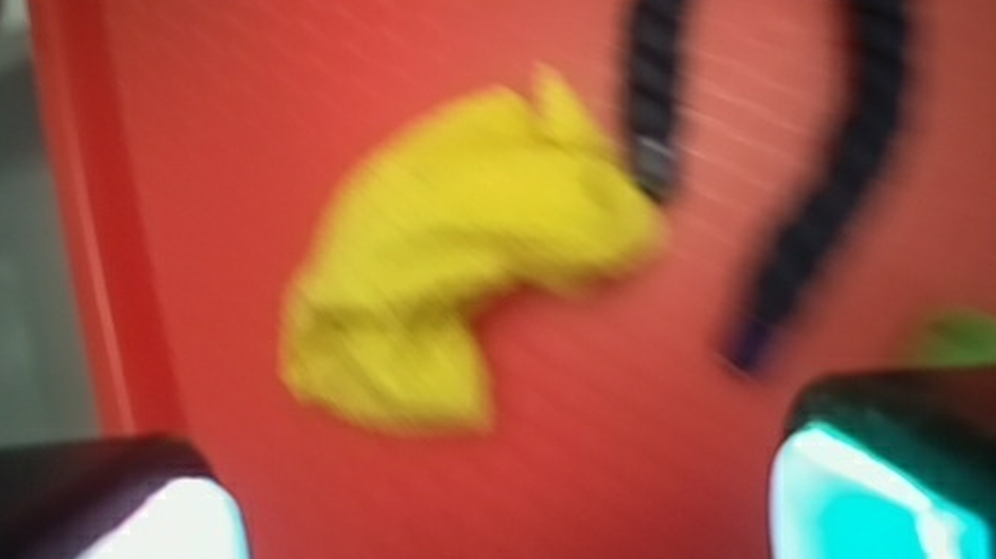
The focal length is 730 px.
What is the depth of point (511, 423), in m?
0.201
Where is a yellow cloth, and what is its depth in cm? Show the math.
Position in the image: (502, 193)
Edge pixels: (325, 403), (591, 119)
Size in pixels = sqrt((591 - 325)^2 + (403 - 119)^2) = 389 px
Physical size: about 10.8 cm
Depth = focal length * physical size / size in pixels = 730 * 10.8 / 389 = 20.3 cm
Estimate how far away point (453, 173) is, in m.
0.191
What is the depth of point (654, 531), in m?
0.192
